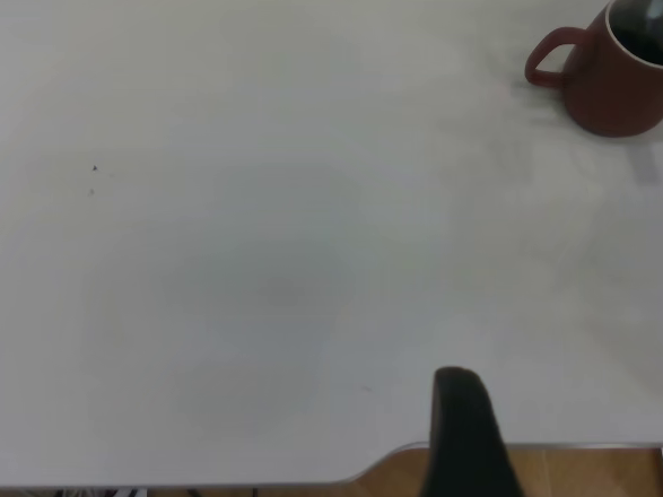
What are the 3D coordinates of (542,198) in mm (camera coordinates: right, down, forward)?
(168, -40, 551)

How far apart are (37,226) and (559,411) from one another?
39.2cm

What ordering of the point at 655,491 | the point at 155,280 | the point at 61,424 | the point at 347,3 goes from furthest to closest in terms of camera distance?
the point at 655,491
the point at 347,3
the point at 155,280
the point at 61,424

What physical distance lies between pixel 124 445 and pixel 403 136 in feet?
1.038

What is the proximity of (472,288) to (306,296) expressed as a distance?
123 millimetres

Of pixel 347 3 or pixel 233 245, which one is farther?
pixel 347 3

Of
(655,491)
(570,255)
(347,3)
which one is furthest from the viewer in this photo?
(655,491)

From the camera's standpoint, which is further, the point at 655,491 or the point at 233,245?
the point at 655,491

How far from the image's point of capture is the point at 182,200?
1.730 ft

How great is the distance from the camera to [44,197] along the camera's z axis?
1.709 feet

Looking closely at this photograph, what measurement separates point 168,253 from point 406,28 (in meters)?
0.296

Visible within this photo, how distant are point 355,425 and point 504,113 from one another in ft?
0.969

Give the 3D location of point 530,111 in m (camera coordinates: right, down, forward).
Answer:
(0.169, -0.117, 0.591)

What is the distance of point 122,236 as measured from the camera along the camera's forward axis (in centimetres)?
51.1

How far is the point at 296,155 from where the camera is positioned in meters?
0.553

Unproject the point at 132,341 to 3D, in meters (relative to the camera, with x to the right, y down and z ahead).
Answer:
(-0.136, 0.064, 0.475)

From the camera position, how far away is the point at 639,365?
0.492 meters

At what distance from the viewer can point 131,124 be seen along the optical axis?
1.823 ft

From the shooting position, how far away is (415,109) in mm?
583

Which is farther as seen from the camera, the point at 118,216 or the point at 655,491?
the point at 655,491

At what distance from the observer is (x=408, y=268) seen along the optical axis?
1.688 ft

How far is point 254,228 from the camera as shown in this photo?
52.1 cm

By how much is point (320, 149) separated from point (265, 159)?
0.045 metres
